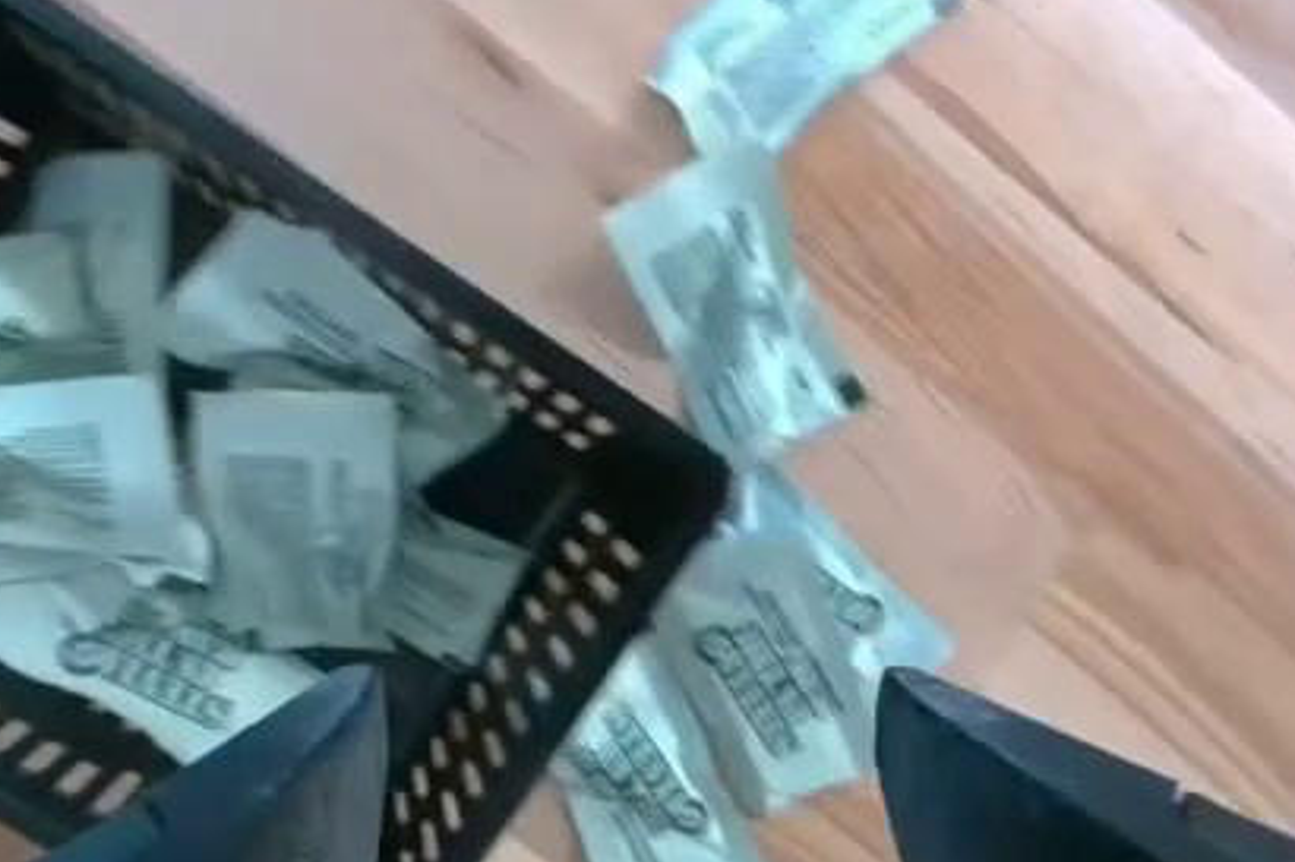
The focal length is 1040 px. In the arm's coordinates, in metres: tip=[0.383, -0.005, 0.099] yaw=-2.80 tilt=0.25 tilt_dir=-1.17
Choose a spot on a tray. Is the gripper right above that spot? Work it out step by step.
Tray: at (579, 629)
Going straight down, the gripper lands at: (616, 601)
Gap right in the picture ~ -0.006 m
Gap up in the picture ~ -0.007 m
Picture right, in the arm's axes = (cos(yaw), sin(yaw)) = (cos(-2.80), sin(-2.80)) = (-0.942, -0.335)
Picture up, in the arm's axes = (-sin(yaw), cos(yaw)) = (0.335, -0.942)
Move = gap right * picture right + gap up * picture up = -0.006 * (-0.942, -0.335) + (-0.007) * (0.335, -0.942) = (0.003, 0.009) m
Target = tip + move = (0.383, -0.005) + (0.003, 0.009) = (0.386, 0.004) m
Distance to move = sqrt(0.003**2 + 0.009**2) = 0.009 m
Lined up (within 0.02 m)? 0.009 < 0.02, so yes
